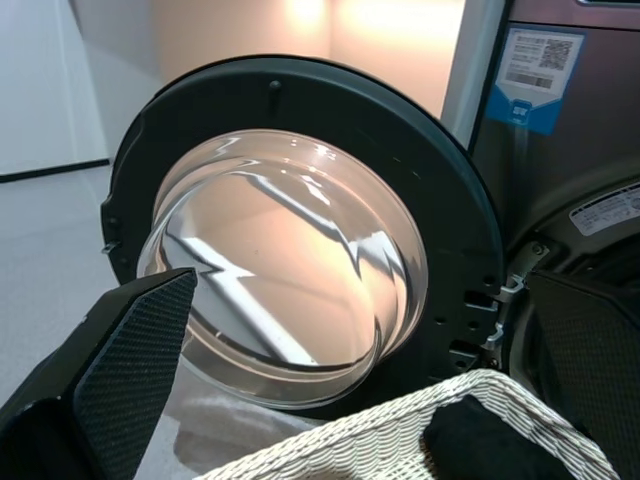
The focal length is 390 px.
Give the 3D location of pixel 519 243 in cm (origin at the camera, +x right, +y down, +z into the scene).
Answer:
(18.9, 0.0, 36.5)

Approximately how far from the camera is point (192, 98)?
0.331 meters

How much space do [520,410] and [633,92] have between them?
12.16 inches

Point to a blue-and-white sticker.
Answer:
(541,65)

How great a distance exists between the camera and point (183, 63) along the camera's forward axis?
806 mm

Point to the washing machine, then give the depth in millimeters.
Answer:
[560, 200], 324 millimeters

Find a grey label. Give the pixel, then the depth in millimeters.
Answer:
[609,208], 300 millimeters

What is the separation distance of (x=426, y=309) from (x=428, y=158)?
150 millimetres

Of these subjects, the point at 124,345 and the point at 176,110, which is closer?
the point at 124,345

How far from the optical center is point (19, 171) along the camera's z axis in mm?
1362

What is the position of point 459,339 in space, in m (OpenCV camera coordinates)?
(0.144, 0.098, 0.396)

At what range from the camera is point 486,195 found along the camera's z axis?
1.083 feet

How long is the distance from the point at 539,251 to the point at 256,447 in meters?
0.545

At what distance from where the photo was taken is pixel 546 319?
0.313ft

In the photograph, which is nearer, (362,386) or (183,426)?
(362,386)

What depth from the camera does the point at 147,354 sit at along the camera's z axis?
0.082 meters

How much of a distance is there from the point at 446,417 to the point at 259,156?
29.2 centimetres

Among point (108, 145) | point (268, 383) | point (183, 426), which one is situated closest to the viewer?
point (268, 383)

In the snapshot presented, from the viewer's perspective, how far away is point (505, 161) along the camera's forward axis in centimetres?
34.4

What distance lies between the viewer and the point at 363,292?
0.342m
